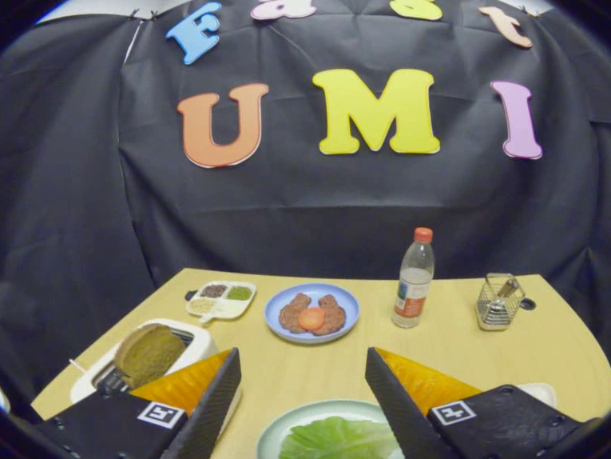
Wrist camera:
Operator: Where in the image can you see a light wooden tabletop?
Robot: (450, 346)
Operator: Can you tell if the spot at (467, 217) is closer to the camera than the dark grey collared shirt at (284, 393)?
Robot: Dark grey collared shirt not visible.
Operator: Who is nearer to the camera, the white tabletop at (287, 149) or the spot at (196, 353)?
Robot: Not in view.
